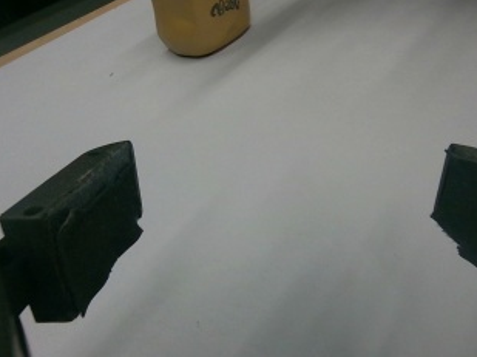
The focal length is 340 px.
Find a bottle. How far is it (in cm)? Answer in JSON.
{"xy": [201, 13], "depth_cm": 25.9}
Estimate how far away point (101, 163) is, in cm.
8.3
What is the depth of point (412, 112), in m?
0.20
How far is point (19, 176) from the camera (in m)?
0.21
